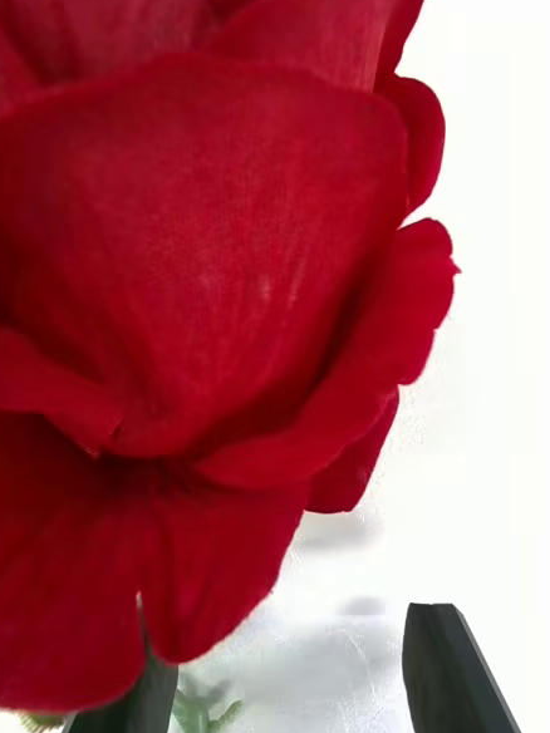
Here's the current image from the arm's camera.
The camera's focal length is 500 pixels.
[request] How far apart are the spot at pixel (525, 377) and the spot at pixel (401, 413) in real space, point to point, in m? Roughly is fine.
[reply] Close to 0.03 m.
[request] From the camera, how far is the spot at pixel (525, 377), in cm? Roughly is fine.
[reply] That's 10 cm.
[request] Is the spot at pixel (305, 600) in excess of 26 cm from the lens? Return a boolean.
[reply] False
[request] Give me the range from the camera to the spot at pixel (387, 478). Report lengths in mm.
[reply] It's roughly 104 mm from the lens.
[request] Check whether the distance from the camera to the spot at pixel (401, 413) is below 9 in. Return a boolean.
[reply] True
